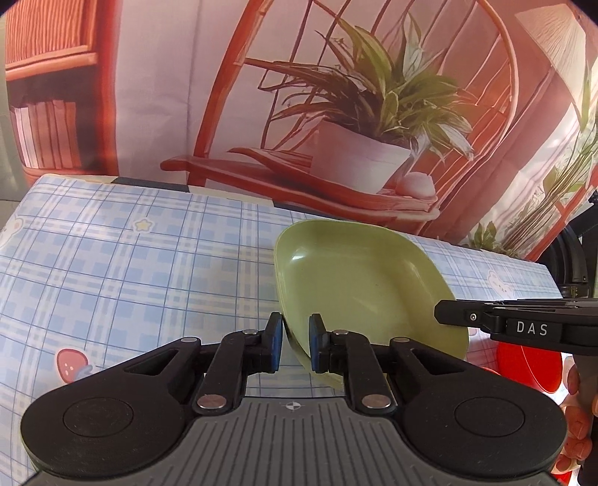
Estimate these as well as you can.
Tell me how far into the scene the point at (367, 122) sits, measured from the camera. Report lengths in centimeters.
30.4 cm
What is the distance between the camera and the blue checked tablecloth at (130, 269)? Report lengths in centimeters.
18.5 cm
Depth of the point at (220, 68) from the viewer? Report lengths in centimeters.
24.1 cm
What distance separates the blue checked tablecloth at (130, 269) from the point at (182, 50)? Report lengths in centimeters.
22.4 cm
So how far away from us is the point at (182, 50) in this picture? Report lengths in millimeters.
215 mm
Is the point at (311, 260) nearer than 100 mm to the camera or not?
no
